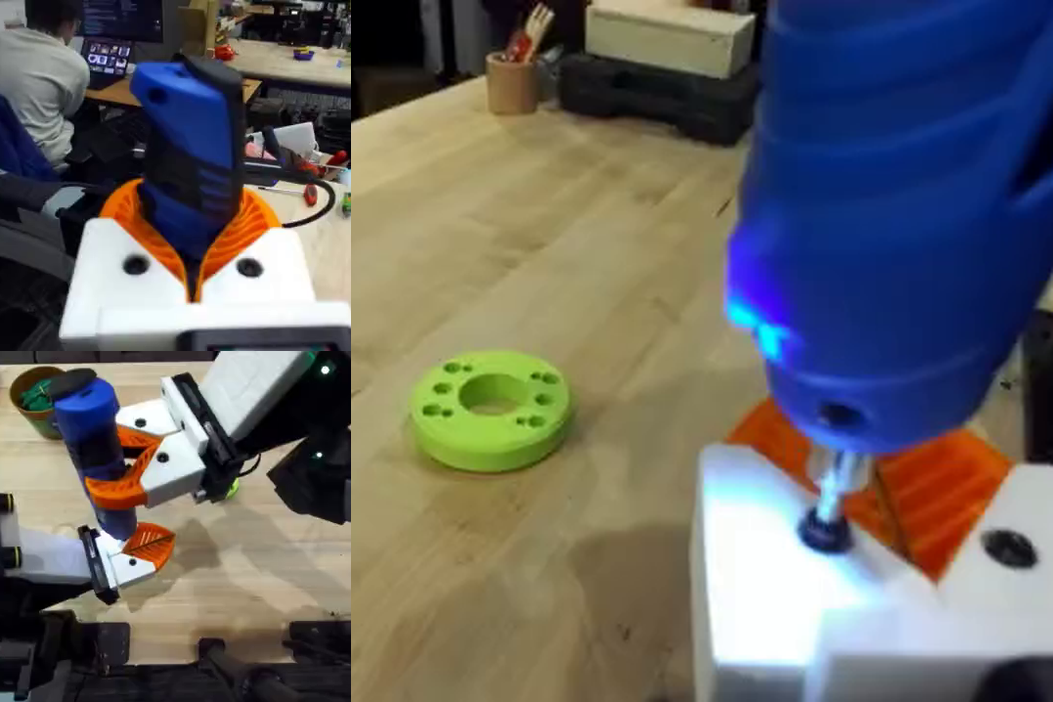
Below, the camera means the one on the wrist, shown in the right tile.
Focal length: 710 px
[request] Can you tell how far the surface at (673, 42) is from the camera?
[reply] Somewhere near 0.87 meters.
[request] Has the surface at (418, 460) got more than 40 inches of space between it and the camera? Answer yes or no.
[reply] no
